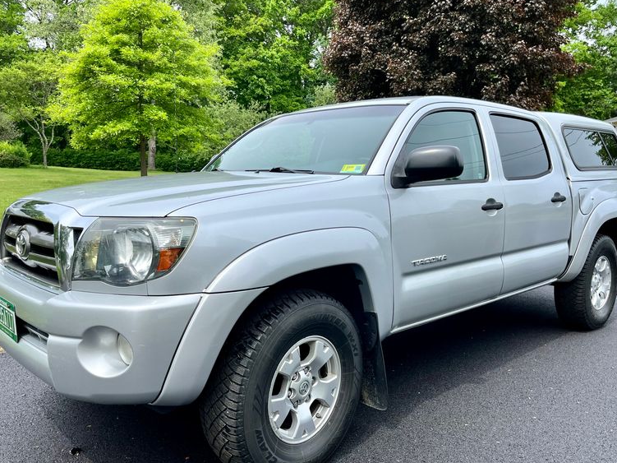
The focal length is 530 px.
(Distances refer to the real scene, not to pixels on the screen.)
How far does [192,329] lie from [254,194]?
676mm

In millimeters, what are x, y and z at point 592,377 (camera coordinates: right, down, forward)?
(2052, 1049, 3752)

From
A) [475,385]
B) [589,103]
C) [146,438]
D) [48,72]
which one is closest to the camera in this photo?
[146,438]

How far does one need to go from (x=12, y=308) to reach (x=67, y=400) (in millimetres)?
1181

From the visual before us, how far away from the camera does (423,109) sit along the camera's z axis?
3276mm

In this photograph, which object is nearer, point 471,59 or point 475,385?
point 475,385

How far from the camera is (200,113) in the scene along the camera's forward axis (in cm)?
1632

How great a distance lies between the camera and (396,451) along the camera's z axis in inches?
108

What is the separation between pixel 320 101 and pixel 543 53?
18.2 m

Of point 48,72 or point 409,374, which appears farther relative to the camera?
point 48,72

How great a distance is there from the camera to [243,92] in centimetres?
3520

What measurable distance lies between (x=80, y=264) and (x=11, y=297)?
539 mm

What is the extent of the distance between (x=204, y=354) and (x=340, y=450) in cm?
110

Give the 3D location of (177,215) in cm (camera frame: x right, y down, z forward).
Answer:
(-53, -7, 213)

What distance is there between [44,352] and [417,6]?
46.4 feet

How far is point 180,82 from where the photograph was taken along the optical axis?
48.9 ft

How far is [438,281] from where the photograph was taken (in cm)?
311

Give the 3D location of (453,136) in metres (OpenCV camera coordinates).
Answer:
(0.96, -0.63, 3.48)

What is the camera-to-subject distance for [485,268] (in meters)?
3.45

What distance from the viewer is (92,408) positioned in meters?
3.26

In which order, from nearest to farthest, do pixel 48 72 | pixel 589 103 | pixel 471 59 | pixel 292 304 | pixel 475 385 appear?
pixel 292 304, pixel 475 385, pixel 471 59, pixel 48 72, pixel 589 103

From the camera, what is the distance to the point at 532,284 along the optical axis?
4.01 meters

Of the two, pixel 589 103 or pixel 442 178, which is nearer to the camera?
pixel 442 178
